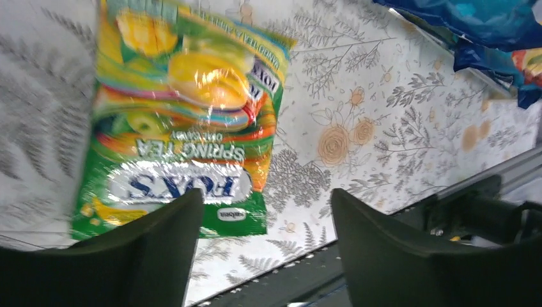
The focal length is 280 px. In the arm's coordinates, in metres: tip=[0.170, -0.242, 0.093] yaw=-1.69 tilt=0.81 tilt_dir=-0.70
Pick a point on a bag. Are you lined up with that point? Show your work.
Bag: pixel (190, 66)
Going straight down, the gripper lands at: (229, 167)
Gap right in the image ≈ -0.026 m
Gap up in the image ≈ 0.067 m
Image right, in the arm's axes = (cos(yaw), sin(yaw)) = (cos(-1.69), sin(-1.69)) = (-0.119, -0.993)
Image up, in the arm's axes = (-sin(yaw), cos(yaw)) = (0.993, -0.119)
Move = gap right · image right + gap up · image up = -0.026 · (-0.119, -0.993) + 0.067 · (0.993, -0.119) = (0.070, 0.018) m
New position = tip + move = (0.170, -0.242) + (0.070, 0.018) = (0.240, -0.224) m
Length of the move = √(0.070² + 0.018²) = 0.072 m
Lined up (within 0.02 m)? 0.072 ≥ 0.02, so no
